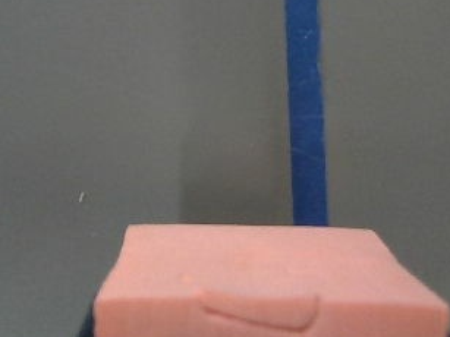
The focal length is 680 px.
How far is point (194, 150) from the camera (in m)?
0.197
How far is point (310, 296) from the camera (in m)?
0.112
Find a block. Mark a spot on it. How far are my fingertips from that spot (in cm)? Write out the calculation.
Where the fingertips would meet: at (253, 320), depth ≈ 16.0 cm
Block: at (230, 326), depth ≈ 11.0 cm
Forward = object depth - fingertip depth = 11.0 - 16.0 = -5.0 cm
Right of the fingertips ≈ -0.7 cm
Down from the fingertips ≈ -1.7 cm
Distance = sqrt(forward^2 + right^2 + down^2) = sqrt((-5.0)^2 + (-0.7)^2 + (-1.7)^2) = 5.3 cm
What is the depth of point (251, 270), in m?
0.126
